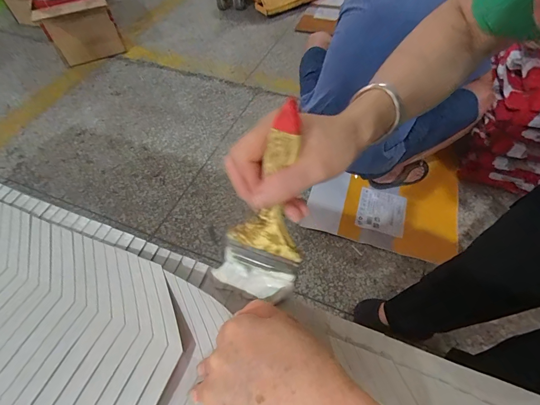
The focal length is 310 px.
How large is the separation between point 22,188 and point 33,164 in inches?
5.71

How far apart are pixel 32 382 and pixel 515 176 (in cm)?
159.1

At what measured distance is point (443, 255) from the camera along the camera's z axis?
1.159 meters

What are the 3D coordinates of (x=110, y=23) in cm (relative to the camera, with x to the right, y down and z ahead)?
(-98.8, -110.6, 190.0)

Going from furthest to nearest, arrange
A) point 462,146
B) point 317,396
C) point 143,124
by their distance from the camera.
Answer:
point 143,124, point 462,146, point 317,396

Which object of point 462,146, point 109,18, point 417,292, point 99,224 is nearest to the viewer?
point 99,224

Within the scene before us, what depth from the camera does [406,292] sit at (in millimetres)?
897

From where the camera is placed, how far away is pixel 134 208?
4.217ft

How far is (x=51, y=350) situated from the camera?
0.276 metres

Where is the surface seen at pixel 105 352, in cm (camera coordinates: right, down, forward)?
(-14.6, 13.3, 27.2)

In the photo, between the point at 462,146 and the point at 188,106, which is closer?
the point at 462,146

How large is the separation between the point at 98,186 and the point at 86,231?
1.168 metres

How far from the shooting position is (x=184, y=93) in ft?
5.856

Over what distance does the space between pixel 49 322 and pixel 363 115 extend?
0.348 meters

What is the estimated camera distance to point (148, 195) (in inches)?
51.97

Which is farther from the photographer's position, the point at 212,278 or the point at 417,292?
the point at 417,292

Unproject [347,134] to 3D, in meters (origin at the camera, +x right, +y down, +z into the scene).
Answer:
(0.063, -0.055, 0.249)

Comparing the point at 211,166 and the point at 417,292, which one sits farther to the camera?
the point at 211,166

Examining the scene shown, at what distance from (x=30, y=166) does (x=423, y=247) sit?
1778mm

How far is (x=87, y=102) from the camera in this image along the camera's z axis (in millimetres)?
1751

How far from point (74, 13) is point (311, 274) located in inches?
73.05

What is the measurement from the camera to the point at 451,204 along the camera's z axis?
1267 mm

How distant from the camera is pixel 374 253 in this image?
3.749 ft
